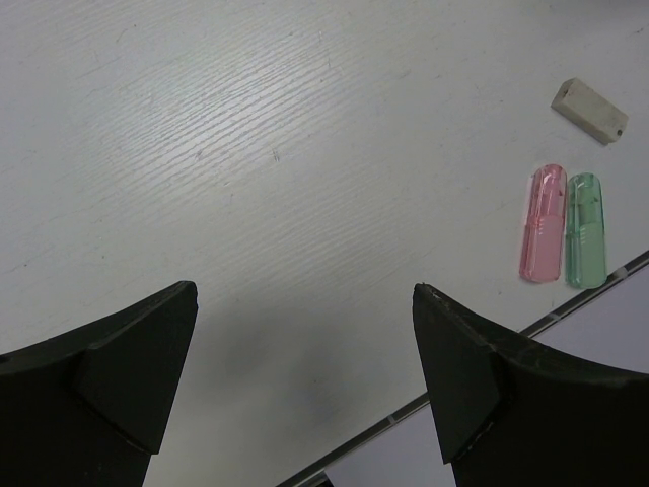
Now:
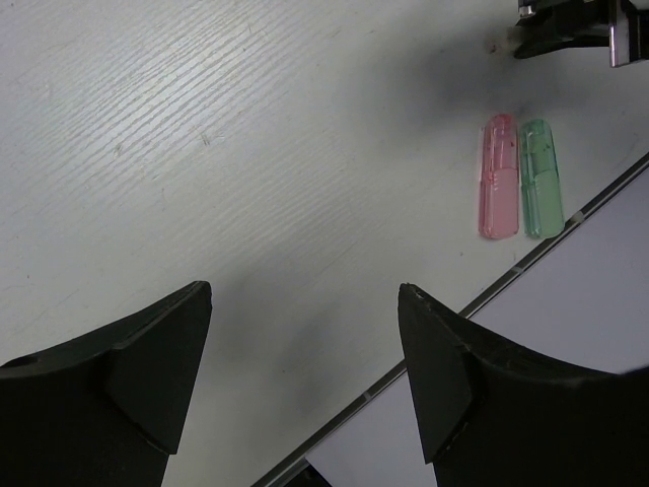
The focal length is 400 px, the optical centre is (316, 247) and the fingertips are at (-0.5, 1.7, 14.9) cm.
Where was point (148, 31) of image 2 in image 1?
[241, 57]
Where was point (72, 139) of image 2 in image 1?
[162, 141]
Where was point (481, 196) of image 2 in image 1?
[525, 239]
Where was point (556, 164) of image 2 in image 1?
[602, 218]
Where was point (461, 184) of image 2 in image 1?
[507, 225]
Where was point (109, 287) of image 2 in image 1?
[170, 277]
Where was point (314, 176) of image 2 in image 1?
[369, 200]
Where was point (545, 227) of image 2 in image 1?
[586, 278]
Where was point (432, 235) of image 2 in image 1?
[473, 271]
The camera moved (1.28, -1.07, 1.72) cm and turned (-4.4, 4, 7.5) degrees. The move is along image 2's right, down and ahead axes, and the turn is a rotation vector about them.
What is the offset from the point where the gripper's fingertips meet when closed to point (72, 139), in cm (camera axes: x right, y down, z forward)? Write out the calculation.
Match in image 1: (162, 141)
Lens distortion: small
Corrected for the turn = (162, 141) rotated by (4.4, -4, -7.5) degrees = (110, 128)
Shift in x = 110 - 72 = 38 px
Pixels from centre = 110 - 316 = -206 px
Depth = (focal length * move right - pixels from centre * move ahead) / shift = (400 * 1.28 - (-206) * 1.72) / 38 = (512 - (-354.32)) / 38 = 866.32 / 38 = 22.8 cm
Right of the camera ≈ -14.1 cm
Down from the camera ≈ -6.2 cm
From the fingertips = (right, down, depth) - fingertips = (-14.1, -6.2, 22.8) - (-0.5, 1.7, 14.9) = (-13.6, -7.9, 7.9) cm
Between the fingers? no
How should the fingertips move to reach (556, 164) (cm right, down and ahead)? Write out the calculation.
Match in image 1: (602, 218)
Lens distortion: small
Corrected for the turn = (602, 218) rotated by (4.4, -4, -7.5) degrees = (557, 155)
Shift in y = 155 - 164 = -9 px, too small to triangulate
Depth by eye ≈ 28.3 cm
Right of the camera ≈ 17.2 cm
Down from the camera ≈ -5.9 cm
From the fingertips = (right, down, depth) - fingertips = (17.2, -5.9, 28.3) - (-0.5, 1.7, 14.9) = (17.7, -7.6, 13.4) cm
Between the fingers? no
